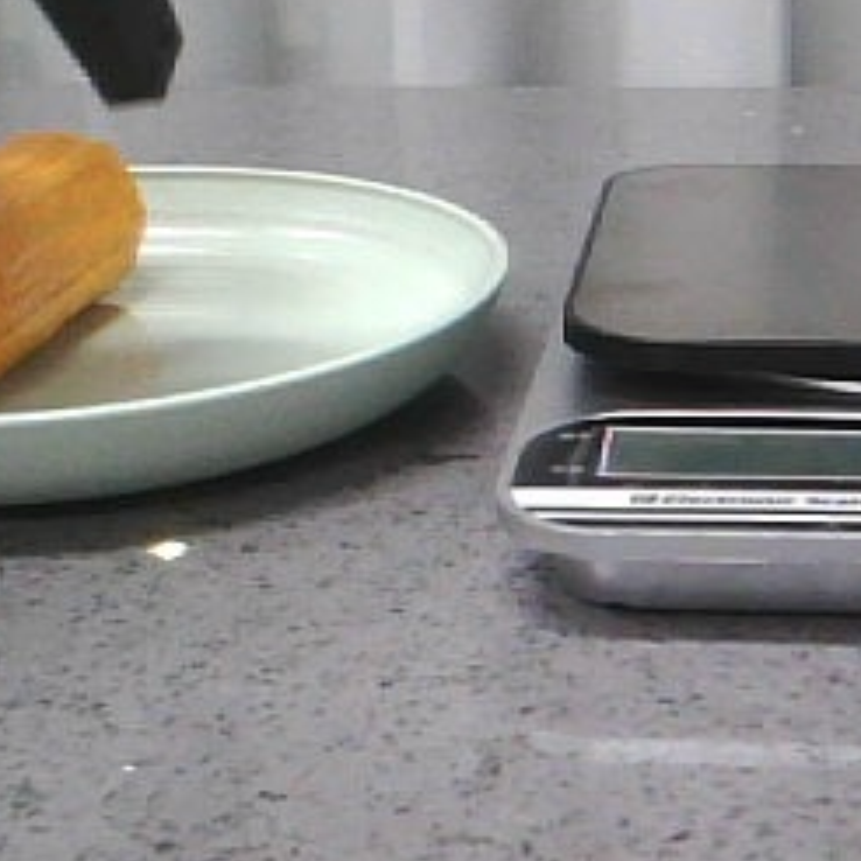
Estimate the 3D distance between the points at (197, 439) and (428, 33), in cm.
48.3
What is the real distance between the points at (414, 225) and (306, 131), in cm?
43.1
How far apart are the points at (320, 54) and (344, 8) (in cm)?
2.7
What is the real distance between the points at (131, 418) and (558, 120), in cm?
56.7
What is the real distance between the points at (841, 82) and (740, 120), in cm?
9.5
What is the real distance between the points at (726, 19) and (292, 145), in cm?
23.8
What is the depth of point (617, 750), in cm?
29.4
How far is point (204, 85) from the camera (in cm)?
77.9
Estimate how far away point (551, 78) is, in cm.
83.3
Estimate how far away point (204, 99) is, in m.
0.781
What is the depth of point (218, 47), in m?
0.781
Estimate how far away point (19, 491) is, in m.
0.313
